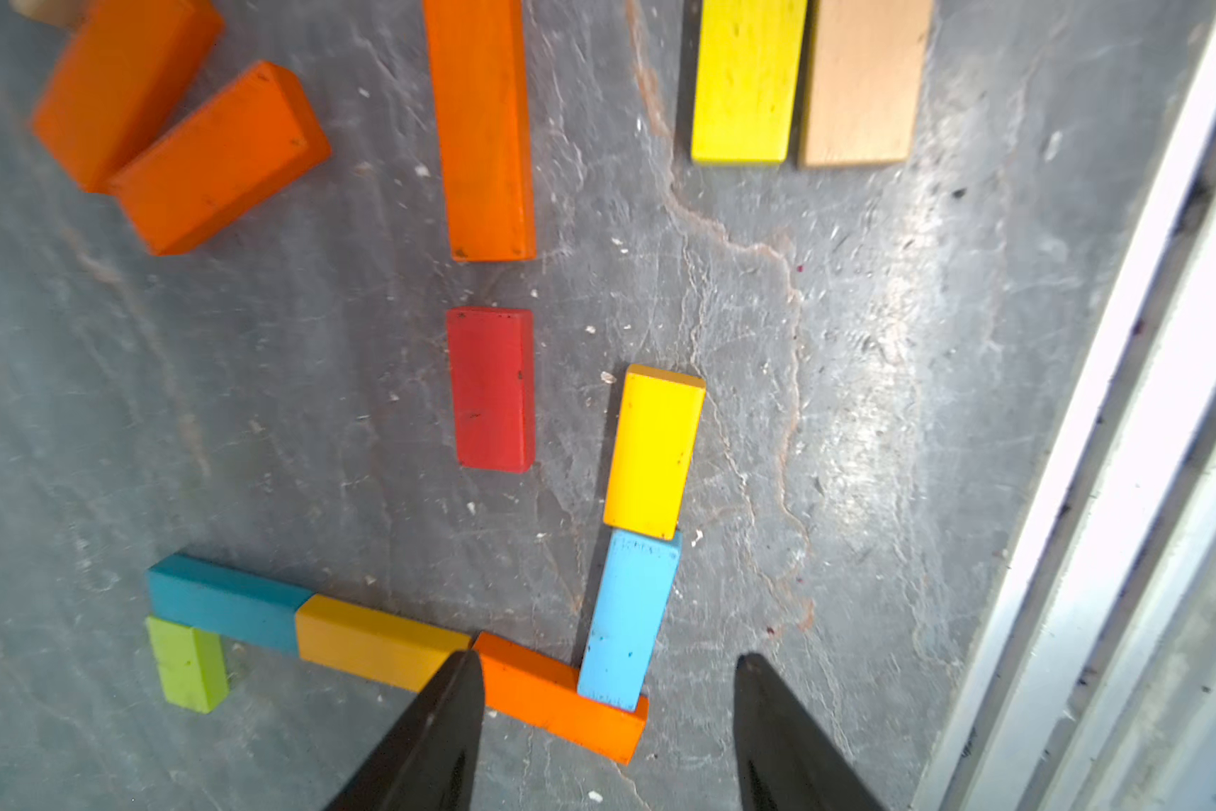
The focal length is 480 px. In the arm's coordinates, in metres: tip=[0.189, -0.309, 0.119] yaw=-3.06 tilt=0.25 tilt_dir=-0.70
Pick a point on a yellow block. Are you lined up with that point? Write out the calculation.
Yellow block: at (662, 397)
Going straight down, the gripper lands at: (647, 482)
Gap right in the picture: about 0.005 m
Gap up in the picture: about 0.032 m
Picture right, in the arm's axes = (cos(yaw), sin(yaw)) = (cos(-3.06), sin(-3.06)) = (-0.997, -0.082)
Picture up, in the arm's axes = (-sin(yaw), cos(yaw)) = (0.082, -0.997)
Move = gap right * picture right + gap up * picture up = 0.005 * (-0.997, -0.082) + 0.032 * (0.082, -0.997) = (-0.002, -0.032) m
New position = tip + move = (0.189, -0.309) + (-0.002, -0.032) = (0.187, -0.341) m
Distance to move = sqrt((-0.002)^2 + (-0.032)^2) = 0.032 m
Lined up (within 0.02 m)? 0.032 >= 0.02, so no
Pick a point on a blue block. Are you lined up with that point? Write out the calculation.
Blue block: at (643, 559)
Going straight down, the gripper lands at: (647, 482)
Gap right in the picture: about -0.002 m
Gap up in the picture: about -0.032 m
Picture right, in the arm's axes = (cos(yaw), sin(yaw)) = (cos(-3.06), sin(-3.06)) = (-0.997, -0.082)
Picture up, in the arm's axes = (-sin(yaw), cos(yaw)) = (0.082, -0.997)
Move = gap right * picture right + gap up * picture up = -0.002 * (-0.997, -0.082) + (-0.032) * (0.082, -0.997) = (-0.001, 0.032) m
New position = tip + move = (0.189, -0.309) + (-0.001, 0.032) = (0.188, -0.277) m
Distance to move = sqrt((-0.001)^2 + 0.032^2) = 0.032 m
Lined up (within 0.02 m)? 0.032 >= 0.02, so no
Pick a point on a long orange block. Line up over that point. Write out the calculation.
Long orange block: at (137, 51)
Going straight down, the gripper lands at: (647, 482)
Gap right in the picture: about -0.185 m
Gap up in the picture: about 0.144 m
Picture right, in the arm's axes = (cos(yaw), sin(yaw)) = (cos(-3.06), sin(-3.06)) = (-0.997, -0.082)
Picture up, in the arm's axes = (-sin(yaw), cos(yaw)) = (0.082, -0.997)
Move = gap right * picture right + gap up * picture up = -0.185 * (-0.997, -0.082) + 0.144 * (0.082, -0.997) = (0.196, -0.128) m
New position = tip + move = (0.189, -0.309) + (0.196, -0.128) = (0.385, -0.437) m
Distance to move = sqrt(0.196^2 + (-0.128)^2) = 0.234 m
Lined up to begin with (within 0.02 m)? 0.234 >= 0.02, so no
